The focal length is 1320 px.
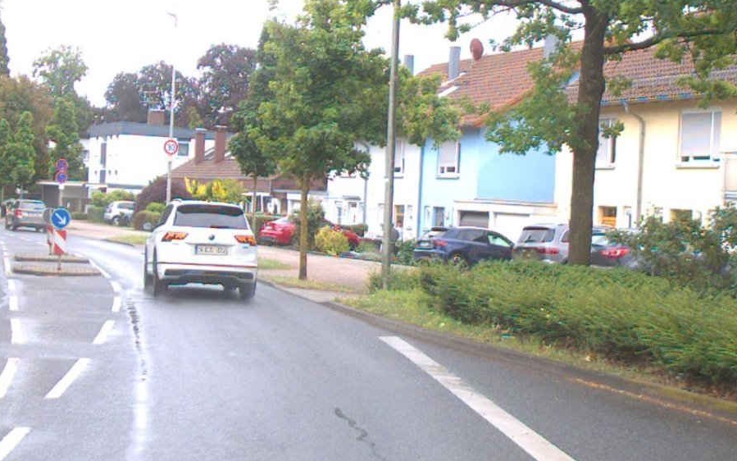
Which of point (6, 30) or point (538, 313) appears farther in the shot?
point (6, 30)

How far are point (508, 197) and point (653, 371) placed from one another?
37.6 meters

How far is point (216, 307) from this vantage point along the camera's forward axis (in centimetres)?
2053

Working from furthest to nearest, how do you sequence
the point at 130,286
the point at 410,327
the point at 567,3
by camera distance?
the point at 130,286 → the point at 567,3 → the point at 410,327

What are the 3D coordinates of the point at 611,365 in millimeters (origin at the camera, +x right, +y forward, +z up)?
(2311, 12626, -1220)

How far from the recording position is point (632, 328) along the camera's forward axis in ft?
40.8

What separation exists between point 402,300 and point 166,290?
459 centimetres

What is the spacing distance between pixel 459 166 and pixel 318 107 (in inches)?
815

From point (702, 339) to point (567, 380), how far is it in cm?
152

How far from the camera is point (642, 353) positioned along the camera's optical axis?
13.0 meters

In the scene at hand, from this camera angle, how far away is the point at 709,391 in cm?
1115

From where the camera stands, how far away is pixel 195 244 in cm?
2230

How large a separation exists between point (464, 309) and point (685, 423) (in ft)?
23.6

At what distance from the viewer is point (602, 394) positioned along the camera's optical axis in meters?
11.5

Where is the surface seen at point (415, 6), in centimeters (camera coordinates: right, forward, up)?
(78, 2206, 356)

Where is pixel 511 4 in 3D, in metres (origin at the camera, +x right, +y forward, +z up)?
(2.27, 21.07, 3.43)

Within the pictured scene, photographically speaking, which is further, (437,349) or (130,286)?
(130,286)

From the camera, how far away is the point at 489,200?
152 feet

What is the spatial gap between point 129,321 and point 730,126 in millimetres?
22394

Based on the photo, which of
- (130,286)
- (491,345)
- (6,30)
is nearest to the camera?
(491,345)

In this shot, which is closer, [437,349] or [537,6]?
[437,349]

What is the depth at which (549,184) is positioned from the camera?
165 ft

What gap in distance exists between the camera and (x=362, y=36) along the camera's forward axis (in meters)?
31.8
